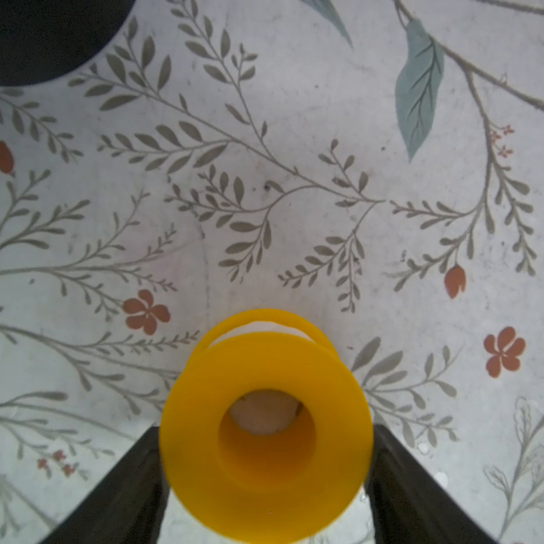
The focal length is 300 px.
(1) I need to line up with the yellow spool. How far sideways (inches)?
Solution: right: 0.1
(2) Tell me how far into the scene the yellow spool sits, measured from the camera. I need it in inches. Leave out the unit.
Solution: 3.1
